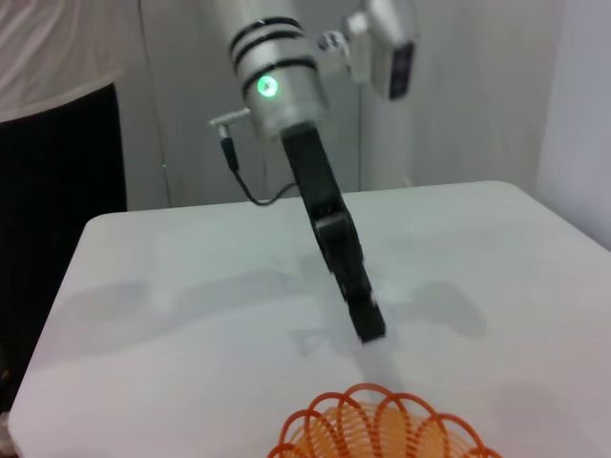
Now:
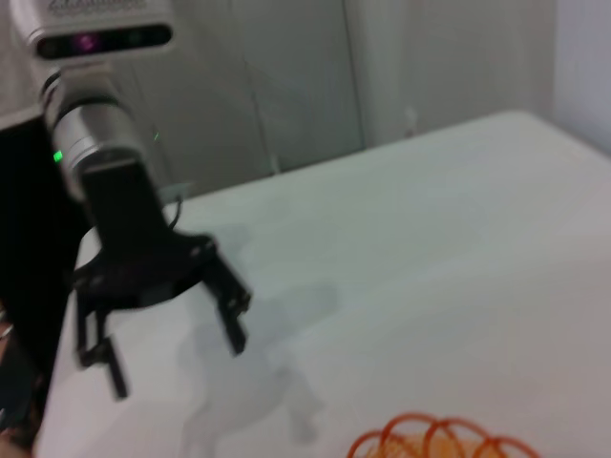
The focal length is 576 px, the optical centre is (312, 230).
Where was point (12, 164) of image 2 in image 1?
[26, 156]
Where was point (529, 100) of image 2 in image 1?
[518, 178]
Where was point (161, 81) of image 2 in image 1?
[179, 111]
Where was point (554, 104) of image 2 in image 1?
[538, 178]
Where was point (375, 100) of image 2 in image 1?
[377, 163]
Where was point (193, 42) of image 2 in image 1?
[215, 81]
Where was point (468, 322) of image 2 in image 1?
[431, 342]
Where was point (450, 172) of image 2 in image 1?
[435, 219]
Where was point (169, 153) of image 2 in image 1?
[172, 179]
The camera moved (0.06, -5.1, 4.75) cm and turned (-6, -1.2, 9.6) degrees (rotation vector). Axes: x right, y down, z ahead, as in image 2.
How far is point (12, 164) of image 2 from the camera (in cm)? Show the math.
Same point in image 1: (26, 156)
Lens distortion: small
Corrected for the turn = (26, 156) rotated by (6, 1.2, -9.6) degrees = (23, 143)
Shift in y = 143 − 164 = -21 px
Pixels from centre = 143 − 230 = -87 px
Depth = (focal length × move down − pixels from centre × move ahead) ÷ shift = (576 × (-5.1) − (-87) × 4.75) ÷ (-21) = (-2937.6 − (-413.25)) ÷ (-21) = -2524.35 ÷ (-21) = 120.2 cm
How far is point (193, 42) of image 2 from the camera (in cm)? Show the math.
Same point in image 1: (215, 81)
Lens distortion: small
Corrected for the turn = (215, 81) rotated by (6, 1.2, -9.6) degrees = (195, 34)
Shift in y = 34 − 42 = -8 px, too small to triangulate
Estimated depth ≈ 206.3 cm
